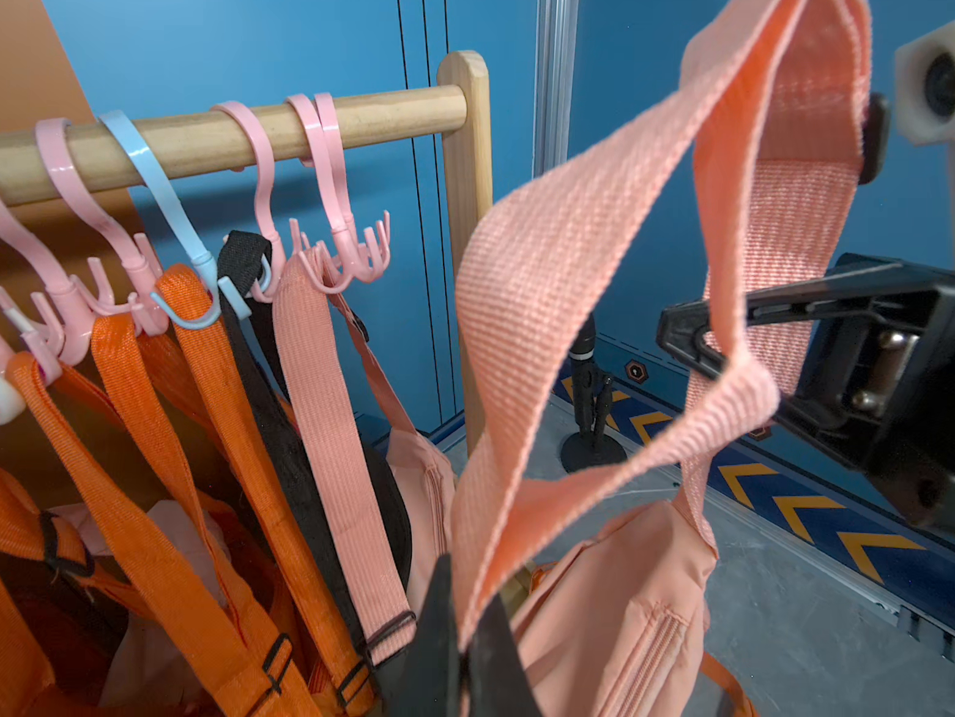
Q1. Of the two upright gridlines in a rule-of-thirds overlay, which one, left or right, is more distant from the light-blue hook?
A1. Right

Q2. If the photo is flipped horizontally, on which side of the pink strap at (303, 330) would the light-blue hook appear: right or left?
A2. Right

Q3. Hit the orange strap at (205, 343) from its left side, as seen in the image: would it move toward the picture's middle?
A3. Yes

